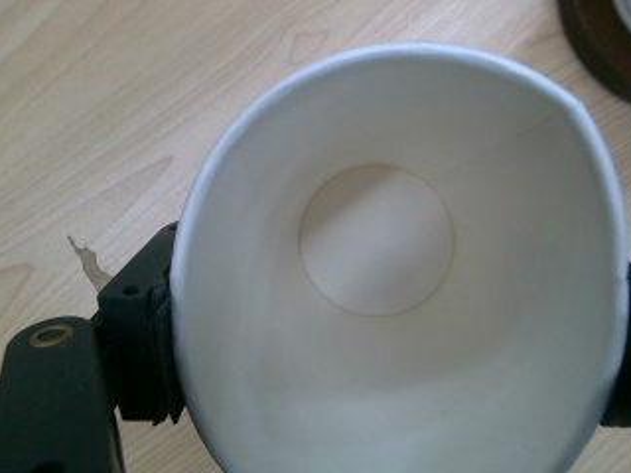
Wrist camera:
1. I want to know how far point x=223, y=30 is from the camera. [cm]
17.9
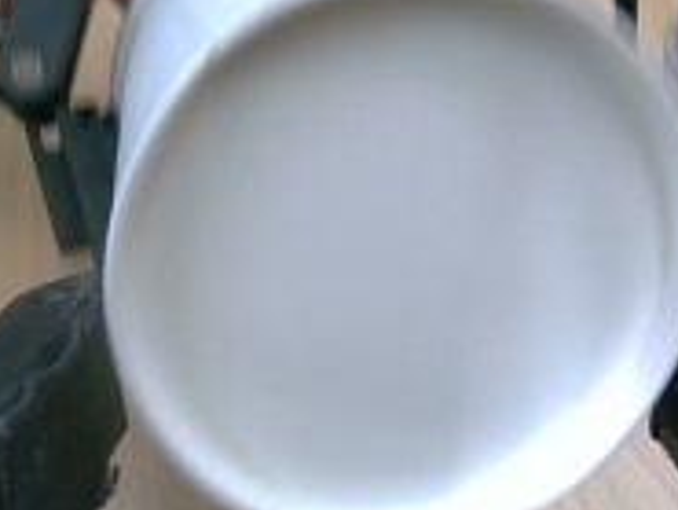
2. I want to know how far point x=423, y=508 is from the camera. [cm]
9.5
